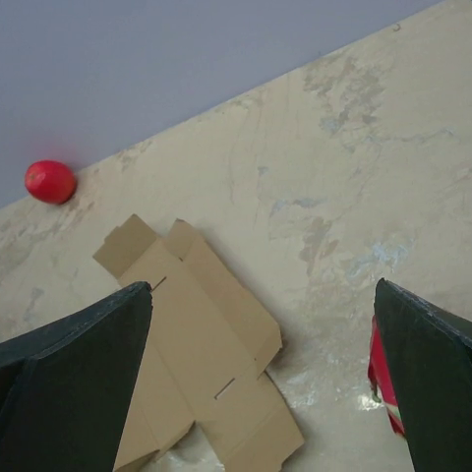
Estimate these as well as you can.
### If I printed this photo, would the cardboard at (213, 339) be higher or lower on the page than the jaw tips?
Lower

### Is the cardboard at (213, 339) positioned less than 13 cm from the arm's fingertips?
Nope

